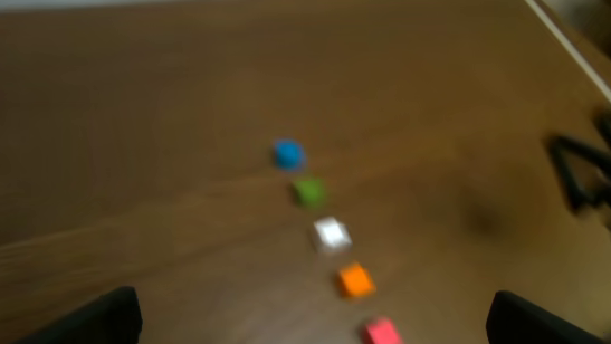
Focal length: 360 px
- If the image is read out row by row starting from the top, is the red cube @ [382, 338] reached after the white cube @ [333, 237]?
A: no
B: yes
- B
- Would moving the gripper leftward in the image take it from the red cube @ [382, 338] toward the blue cube @ [290, 159]?
A: yes
B: no
- A
- Which side of the gripper, from the camera's view, would an incorrect description put the red cube @ [382, 338] on, right or left?
A: left
B: right
- A
